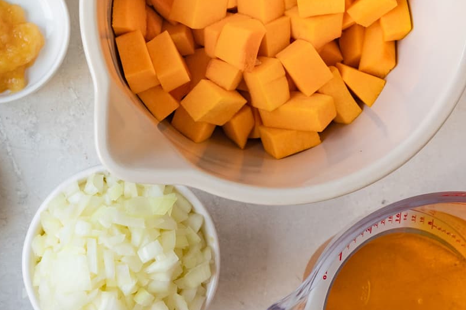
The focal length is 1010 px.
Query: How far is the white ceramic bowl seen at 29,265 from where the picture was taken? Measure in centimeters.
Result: It's roughly 60.4 cm from the lens.
